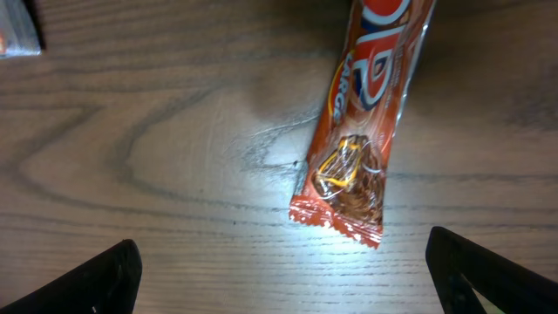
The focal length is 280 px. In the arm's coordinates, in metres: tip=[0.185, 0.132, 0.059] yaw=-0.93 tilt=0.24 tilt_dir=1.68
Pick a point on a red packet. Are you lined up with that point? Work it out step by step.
Red packet: pixel (337, 199)
Going straight down, the gripper lands at: (299, 189)
Offset right in the picture ≈ 0.020 m
Offset up in the picture ≈ -0.001 m
Picture right, in the arm's axes = (cos(yaw), sin(yaw)) = (cos(-0.93), sin(-0.93)) = (0.598, -0.802)
Picture up, in the arm's axes = (-sin(yaw), cos(yaw)) = (0.802, 0.598)
Move = offset right × picture right + offset up × picture up = 0.020 × (0.598, -0.802) + (-0.001) × (0.802, 0.598) = (0.011, -0.017) m
Target = tip + move = (0.185, 0.132) + (0.011, -0.017) = (0.196, 0.115) m
Distance to move = √(0.011² + (-0.017)²) = 0.02025 m
Lined up (within 0.02 m)? 0.02025 ≥ 0.02, so no
